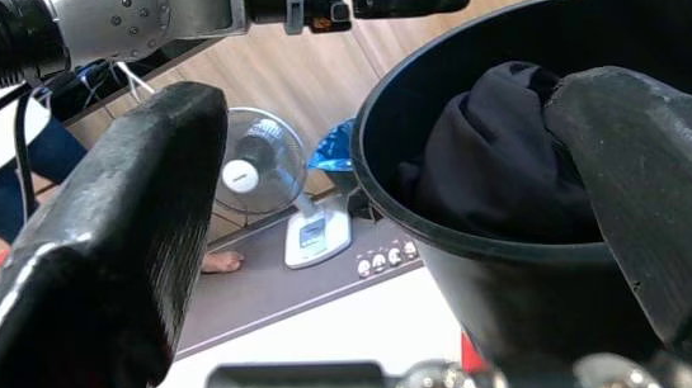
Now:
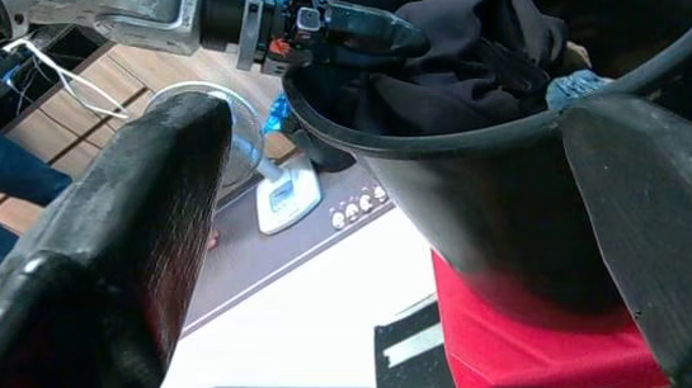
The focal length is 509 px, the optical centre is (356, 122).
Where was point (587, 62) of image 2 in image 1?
hidden
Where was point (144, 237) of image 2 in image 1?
on the gripper
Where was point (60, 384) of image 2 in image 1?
on the gripper
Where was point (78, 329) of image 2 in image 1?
on the gripper
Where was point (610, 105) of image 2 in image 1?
on the gripper
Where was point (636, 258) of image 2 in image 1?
on the gripper
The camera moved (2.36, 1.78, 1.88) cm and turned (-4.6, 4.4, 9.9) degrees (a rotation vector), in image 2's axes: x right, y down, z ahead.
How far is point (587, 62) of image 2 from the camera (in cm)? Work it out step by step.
Same point in image 1: hidden, so can't triangulate
Depth by eye ≈ 44.5 cm
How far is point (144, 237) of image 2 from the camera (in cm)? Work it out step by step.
Same point in image 1: it moves with the camera, so can't triangulate
Depth by eye ≈ 6.2 cm
